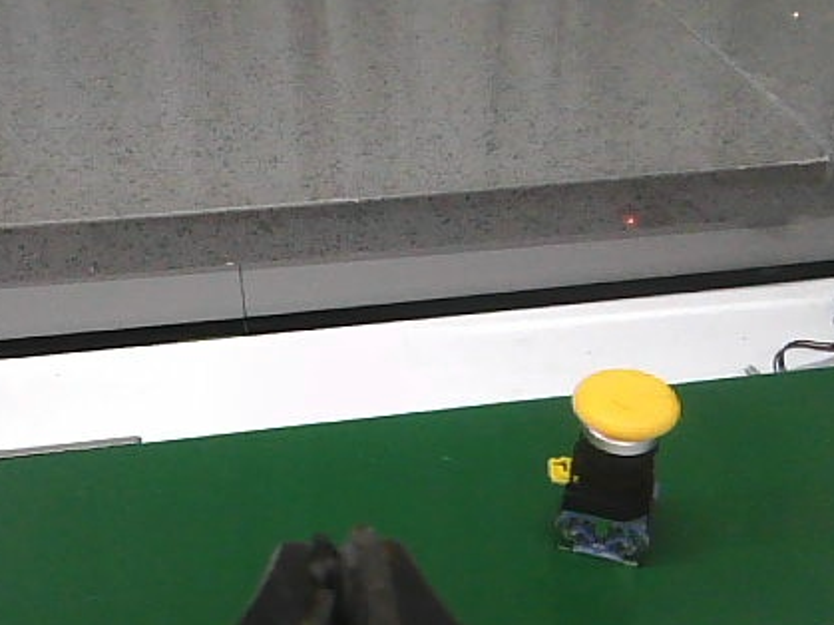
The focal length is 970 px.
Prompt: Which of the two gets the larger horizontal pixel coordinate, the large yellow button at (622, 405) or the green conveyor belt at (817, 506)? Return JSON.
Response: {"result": "the green conveyor belt"}

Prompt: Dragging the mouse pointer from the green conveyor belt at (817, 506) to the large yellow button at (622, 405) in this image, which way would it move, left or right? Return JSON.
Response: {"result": "left"}

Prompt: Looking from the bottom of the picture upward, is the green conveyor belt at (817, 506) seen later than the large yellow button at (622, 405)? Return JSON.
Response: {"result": "no"}

